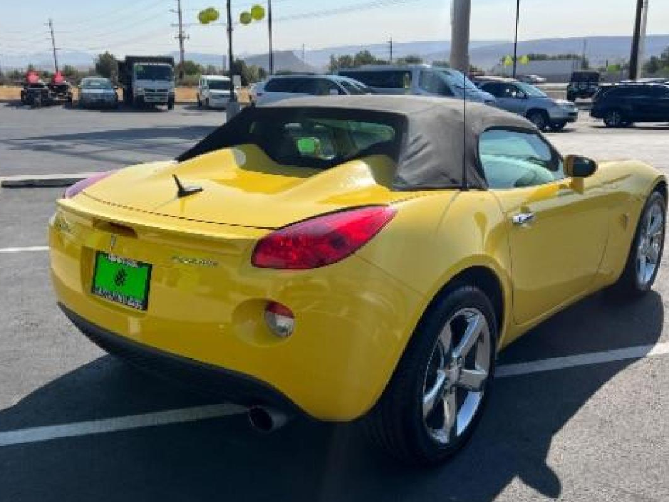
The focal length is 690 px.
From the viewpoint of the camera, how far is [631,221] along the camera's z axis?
4.55 metres

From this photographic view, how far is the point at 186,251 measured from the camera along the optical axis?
2522 millimetres

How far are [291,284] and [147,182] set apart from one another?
119 centimetres

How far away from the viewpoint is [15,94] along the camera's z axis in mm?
47013

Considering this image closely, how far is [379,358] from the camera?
2478 millimetres

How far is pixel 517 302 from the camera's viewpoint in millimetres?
3335

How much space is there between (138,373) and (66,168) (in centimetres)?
909

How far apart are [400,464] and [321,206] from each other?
110 cm

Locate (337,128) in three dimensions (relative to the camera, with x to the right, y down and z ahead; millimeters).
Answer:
(17, -637, 3624)

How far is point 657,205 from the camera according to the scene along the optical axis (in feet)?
16.6

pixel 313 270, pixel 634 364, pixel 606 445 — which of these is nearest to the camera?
pixel 313 270

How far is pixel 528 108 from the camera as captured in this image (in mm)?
23562

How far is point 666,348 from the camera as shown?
4.24 meters

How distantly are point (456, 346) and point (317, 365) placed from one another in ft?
2.70

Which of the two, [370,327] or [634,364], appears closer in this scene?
[370,327]

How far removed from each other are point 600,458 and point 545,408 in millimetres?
460

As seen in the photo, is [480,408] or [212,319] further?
[480,408]

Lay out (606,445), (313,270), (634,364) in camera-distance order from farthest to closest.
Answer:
(634,364), (606,445), (313,270)

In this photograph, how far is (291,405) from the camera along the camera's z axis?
97.3 inches

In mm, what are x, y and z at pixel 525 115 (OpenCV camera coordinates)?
(6297, -4484, 23399)

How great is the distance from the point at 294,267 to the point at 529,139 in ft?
6.89

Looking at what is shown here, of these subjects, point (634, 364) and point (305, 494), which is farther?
point (634, 364)

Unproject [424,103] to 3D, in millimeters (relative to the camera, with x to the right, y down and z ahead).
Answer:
(444, -734, 3474)
